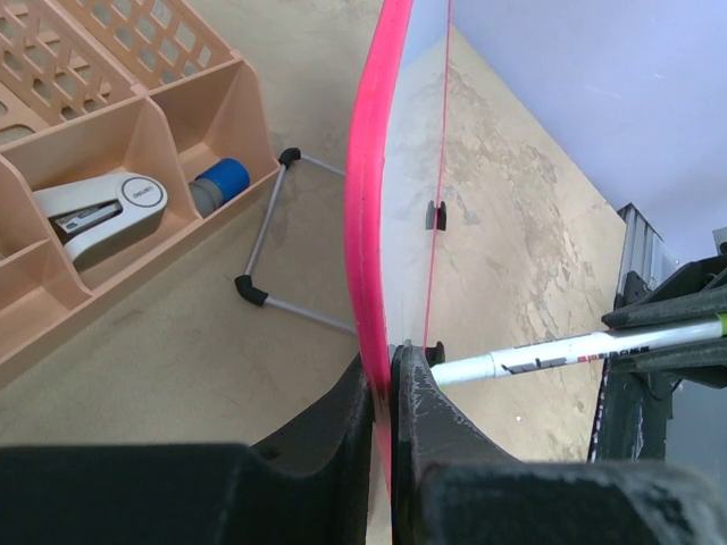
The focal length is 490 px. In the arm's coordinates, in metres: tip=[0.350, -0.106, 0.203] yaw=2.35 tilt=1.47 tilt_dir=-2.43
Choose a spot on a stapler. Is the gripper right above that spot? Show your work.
Stapler: at (102, 210)
Going straight down, the gripper lands at: (210, 482)
Error right in the image ~ -0.100 m
Error up in the image ~ 0.112 m
Image right, in the arm's axes = (cos(yaw), sin(yaw)) = (cos(2.35), sin(2.35)) = (-0.703, 0.711)
Image up, in the arm's axes = (-sin(yaw), cos(yaw)) = (-0.711, -0.703)
Move = error right * image right + error up * image up = -0.100 * (-0.703, 0.711) + 0.112 * (-0.711, -0.703) = (-0.009, -0.150) m
New position = tip + move = (0.350, -0.106) + (-0.009, -0.150) = (0.341, -0.256) m
Distance to move = sqrt((-0.009)**2 + (-0.150)**2) = 0.150 m
Lined up (within 0.02 m)? 0.150 >= 0.02, so no
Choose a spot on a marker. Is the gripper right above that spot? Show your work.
Marker: at (598, 345)
Going straight down, the gripper lands at: (210, 482)
Error right in the image ~ 0.078 m
Error up in the image ~ 0.020 m
Image right, in the arm's axes = (cos(yaw), sin(yaw)) = (cos(2.35), sin(2.35)) = (-0.703, 0.711)
Image up, in the arm's axes = (-sin(yaw), cos(yaw)) = (-0.711, -0.703)
Move = error right * image right + error up * image up = 0.078 * (-0.703, 0.711) + 0.020 * (-0.711, -0.703) = (-0.069, 0.041) m
New position = tip + move = (0.350, -0.106) + (-0.069, 0.041) = (0.281, -0.065) m
Distance to move = sqrt((-0.069)**2 + 0.041**2) = 0.080 m
Lined up (within 0.02 m)? 0.080 >= 0.02, so no
